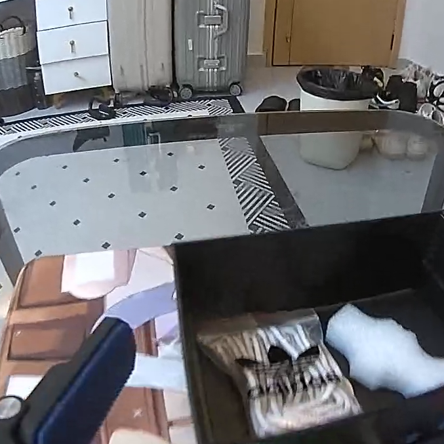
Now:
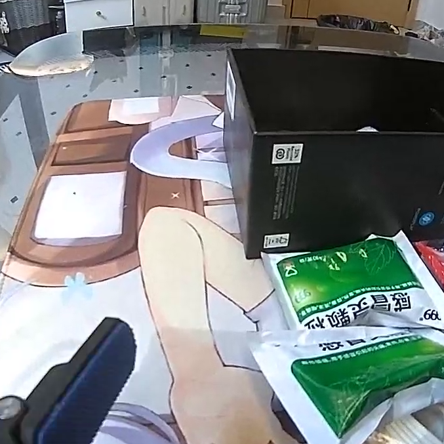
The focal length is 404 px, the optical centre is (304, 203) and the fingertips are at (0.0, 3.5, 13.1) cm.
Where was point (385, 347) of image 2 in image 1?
out of view
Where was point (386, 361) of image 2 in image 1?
out of view
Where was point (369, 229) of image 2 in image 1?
out of view
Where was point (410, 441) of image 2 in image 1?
out of view
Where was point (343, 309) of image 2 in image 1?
out of view
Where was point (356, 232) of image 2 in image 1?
out of view
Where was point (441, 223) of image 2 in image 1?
[427, 439]
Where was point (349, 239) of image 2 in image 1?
out of view
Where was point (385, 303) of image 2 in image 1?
out of view
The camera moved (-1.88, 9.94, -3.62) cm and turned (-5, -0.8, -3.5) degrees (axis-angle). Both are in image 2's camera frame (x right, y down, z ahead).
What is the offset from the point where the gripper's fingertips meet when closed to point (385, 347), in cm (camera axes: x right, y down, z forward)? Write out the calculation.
Match in image 1: out of view, so can't triangulate
Depth ~ 14.3 cm
Right of the camera ~ 3.0 cm
Down from the camera ~ 5.4 cm
Offset = (right, down, depth) - fingertips = (3.0, 5.4, 14.3) - (0.0, 3.5, 13.1) = (3.0, 1.9, 1.2) cm
Between the fingers? no
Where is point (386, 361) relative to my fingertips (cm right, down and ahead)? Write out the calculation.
Match in image 1: out of view, so can't triangulate
Depth ~ 13.3 cm
Right of the camera ~ 2.9 cm
Down from the camera ~ 5.6 cm
Offset = (right, down, depth) - fingertips = (2.9, 5.6, 13.3) - (0.0, 3.5, 13.1) = (2.9, 2.1, 0.2) cm
Between the fingers? no
